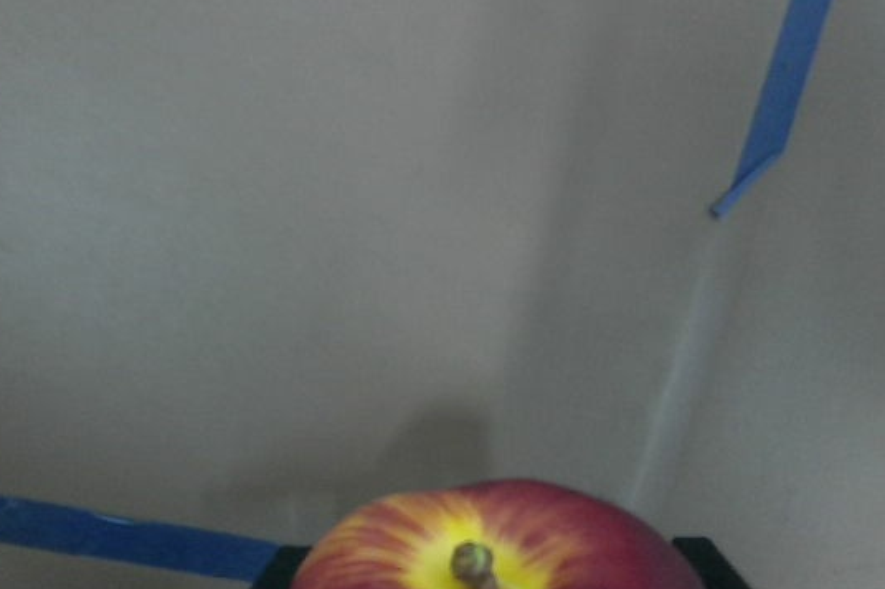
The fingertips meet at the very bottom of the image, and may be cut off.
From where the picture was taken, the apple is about 5 inches away.
